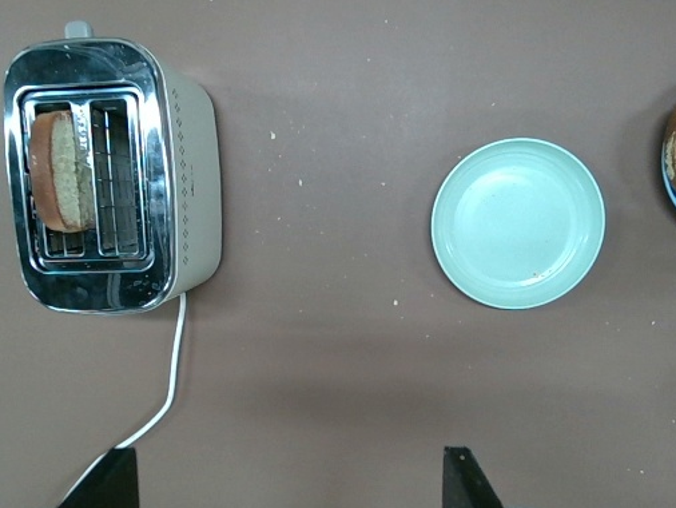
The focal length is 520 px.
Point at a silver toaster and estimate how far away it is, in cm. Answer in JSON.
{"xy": [143, 119], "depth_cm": 45.2}
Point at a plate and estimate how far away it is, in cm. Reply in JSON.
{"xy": [517, 222], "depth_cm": 61.0}
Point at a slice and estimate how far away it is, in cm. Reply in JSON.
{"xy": [60, 173], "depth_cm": 43.0}
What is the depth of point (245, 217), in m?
0.64
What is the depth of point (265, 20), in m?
0.61
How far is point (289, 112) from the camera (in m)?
0.62
